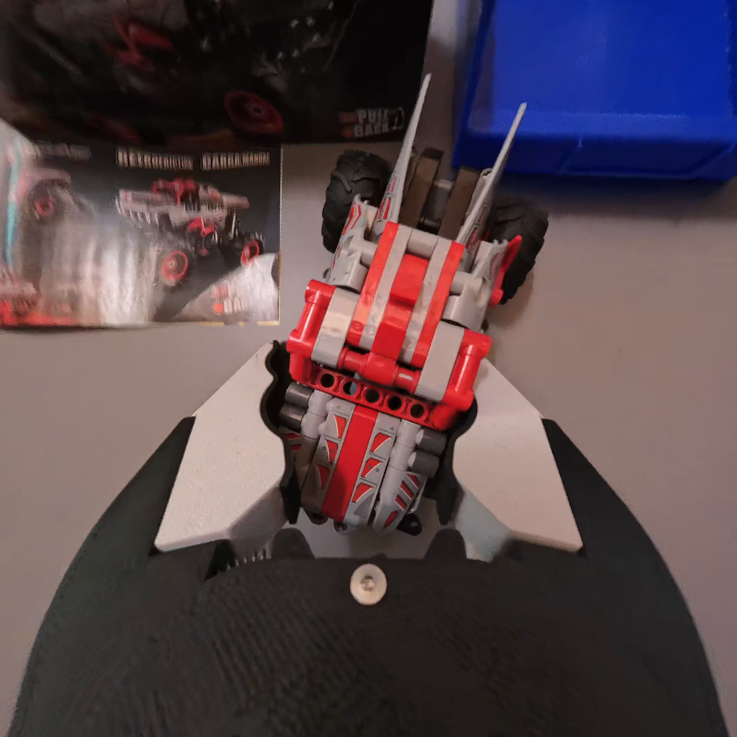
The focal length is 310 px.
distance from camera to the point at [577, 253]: 0.207 meters
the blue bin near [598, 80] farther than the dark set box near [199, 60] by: 0.055 meters
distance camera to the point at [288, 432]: 0.106 meters
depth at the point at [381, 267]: 0.094 meters
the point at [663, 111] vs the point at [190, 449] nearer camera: the point at [190, 449]
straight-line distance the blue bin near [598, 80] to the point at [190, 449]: 0.331 meters
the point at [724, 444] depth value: 0.194 meters
